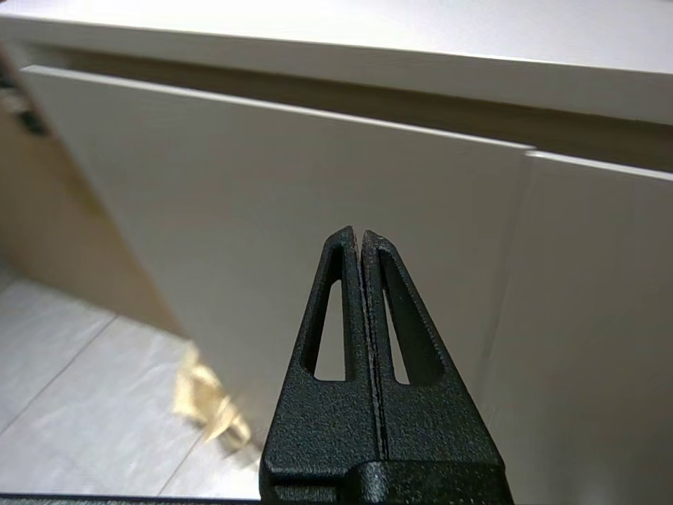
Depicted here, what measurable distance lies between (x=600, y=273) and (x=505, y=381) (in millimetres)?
163

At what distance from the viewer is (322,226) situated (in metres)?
0.403

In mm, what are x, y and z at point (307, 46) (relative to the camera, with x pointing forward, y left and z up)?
(297, 19, 134)

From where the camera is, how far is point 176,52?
1.150 feet

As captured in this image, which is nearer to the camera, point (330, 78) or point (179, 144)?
point (330, 78)

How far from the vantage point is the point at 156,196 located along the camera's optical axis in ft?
1.699

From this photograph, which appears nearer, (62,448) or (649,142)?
(649,142)

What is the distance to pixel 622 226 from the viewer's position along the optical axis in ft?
0.877

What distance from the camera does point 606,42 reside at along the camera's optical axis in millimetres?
236

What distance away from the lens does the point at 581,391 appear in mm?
389

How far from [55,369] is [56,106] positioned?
3.463 feet

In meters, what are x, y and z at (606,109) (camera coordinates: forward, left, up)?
(0.236, -0.137, 0.073)

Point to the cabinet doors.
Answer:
[321,231]

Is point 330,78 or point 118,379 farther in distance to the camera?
point 118,379

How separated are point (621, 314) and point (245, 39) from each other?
12.52 inches

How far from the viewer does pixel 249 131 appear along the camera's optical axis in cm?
36.5

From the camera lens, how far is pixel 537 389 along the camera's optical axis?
410 millimetres

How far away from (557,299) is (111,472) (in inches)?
44.25
